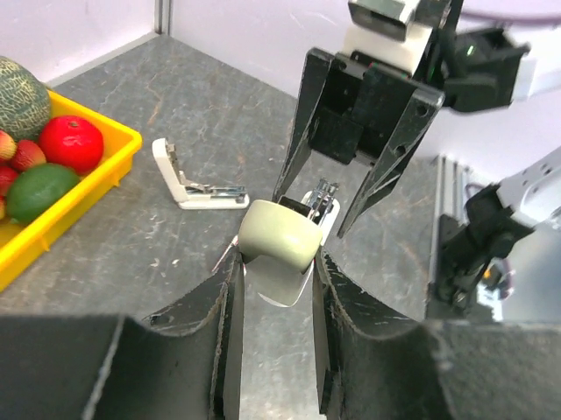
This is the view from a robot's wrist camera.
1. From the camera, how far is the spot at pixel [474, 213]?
52.2cm
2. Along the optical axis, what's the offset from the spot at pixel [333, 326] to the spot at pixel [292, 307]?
37.1cm
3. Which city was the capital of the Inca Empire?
Cusco
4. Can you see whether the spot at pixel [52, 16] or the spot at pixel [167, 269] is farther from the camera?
the spot at pixel [52, 16]
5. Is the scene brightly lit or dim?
Brightly lit
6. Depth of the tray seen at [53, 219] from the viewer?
36.5cm
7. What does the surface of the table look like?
It is grey with a mottled, stone-like look and some lighter specks and streaks.
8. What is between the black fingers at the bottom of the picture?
A whitish object with metal parts, probably a stapler
